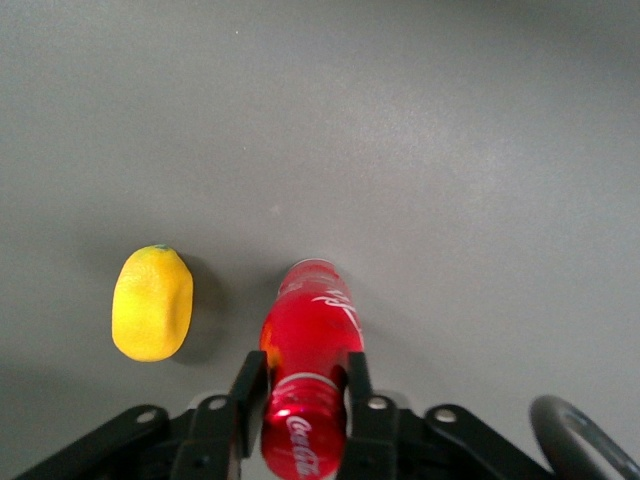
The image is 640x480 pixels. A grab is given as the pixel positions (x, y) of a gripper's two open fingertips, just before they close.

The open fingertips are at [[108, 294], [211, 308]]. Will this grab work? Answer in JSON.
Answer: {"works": true}

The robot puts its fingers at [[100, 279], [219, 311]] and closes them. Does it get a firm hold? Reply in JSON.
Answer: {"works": true}

